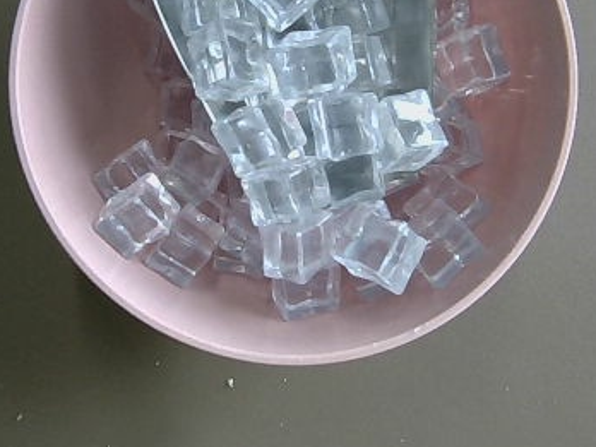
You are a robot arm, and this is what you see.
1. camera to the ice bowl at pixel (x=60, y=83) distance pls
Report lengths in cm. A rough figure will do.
Approx. 30 cm.
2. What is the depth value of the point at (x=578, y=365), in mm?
Approx. 382 mm.
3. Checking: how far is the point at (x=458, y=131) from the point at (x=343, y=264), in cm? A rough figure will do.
Approx. 9 cm.
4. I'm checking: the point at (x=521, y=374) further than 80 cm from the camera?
Nope.
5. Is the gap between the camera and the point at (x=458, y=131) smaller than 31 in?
Yep.
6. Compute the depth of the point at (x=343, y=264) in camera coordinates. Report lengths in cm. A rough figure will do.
Approx. 29 cm.
